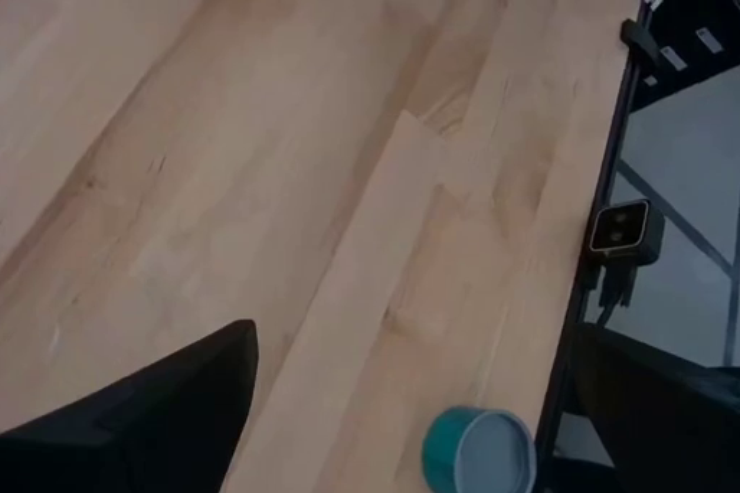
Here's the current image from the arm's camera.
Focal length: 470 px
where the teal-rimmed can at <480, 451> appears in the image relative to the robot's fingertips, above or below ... below
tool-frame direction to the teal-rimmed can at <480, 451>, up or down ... down
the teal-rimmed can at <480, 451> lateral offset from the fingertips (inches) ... right by 2.0
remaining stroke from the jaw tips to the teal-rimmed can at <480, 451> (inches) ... 5.1
